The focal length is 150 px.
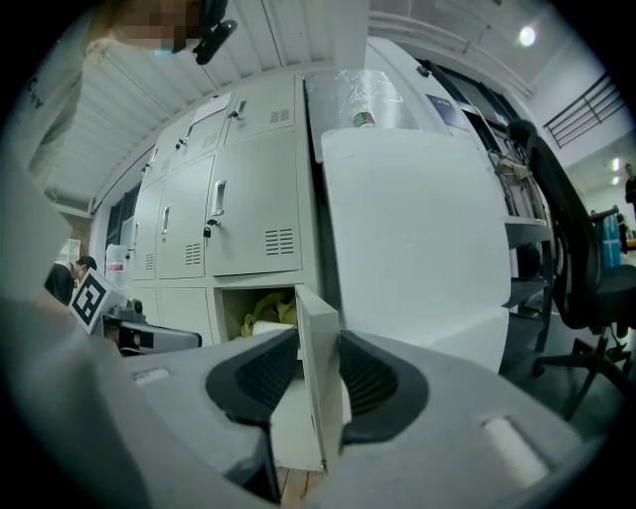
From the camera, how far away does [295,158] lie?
0.376m

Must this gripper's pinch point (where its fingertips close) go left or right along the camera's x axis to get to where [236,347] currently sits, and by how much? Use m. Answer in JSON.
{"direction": "left", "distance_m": 0.038}

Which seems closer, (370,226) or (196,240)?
(370,226)

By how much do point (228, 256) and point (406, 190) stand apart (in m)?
0.460

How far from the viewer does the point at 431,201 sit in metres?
0.280

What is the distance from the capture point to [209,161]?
41.7cm

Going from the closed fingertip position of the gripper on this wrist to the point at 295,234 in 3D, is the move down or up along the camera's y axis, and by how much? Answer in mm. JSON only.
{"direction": "up", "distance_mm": 103}

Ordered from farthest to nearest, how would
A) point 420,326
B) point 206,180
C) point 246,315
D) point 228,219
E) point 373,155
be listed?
point 246,315 > point 206,180 > point 228,219 > point 373,155 > point 420,326

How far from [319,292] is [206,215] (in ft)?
1.352

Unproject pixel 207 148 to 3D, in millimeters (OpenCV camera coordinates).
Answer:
(-426, -409, 427)

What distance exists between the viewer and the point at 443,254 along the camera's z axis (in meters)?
0.268

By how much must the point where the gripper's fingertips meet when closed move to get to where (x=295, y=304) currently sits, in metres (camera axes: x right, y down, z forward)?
(-0.083, 0.148, 0.477)

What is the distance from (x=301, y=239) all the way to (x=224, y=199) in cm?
25.7

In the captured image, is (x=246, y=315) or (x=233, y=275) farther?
(x=246, y=315)

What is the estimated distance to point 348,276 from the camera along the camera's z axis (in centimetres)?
28.6

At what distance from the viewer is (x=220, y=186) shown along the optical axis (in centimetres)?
37.7

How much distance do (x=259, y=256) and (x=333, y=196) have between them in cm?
22.4

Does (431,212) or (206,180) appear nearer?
(431,212)

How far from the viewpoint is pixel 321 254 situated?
40.4 cm

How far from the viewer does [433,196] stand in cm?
28.0

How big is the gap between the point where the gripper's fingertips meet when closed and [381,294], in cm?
21.4

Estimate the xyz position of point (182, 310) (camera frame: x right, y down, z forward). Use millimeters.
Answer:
(-448, 184, 378)

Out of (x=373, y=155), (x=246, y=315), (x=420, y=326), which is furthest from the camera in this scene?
(x=246, y=315)

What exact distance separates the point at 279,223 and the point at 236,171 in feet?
0.747

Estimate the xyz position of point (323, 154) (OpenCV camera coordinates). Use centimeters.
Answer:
(1.3, -23.6, 31.5)

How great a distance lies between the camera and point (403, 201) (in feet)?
0.937

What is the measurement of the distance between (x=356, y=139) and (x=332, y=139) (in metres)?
0.058
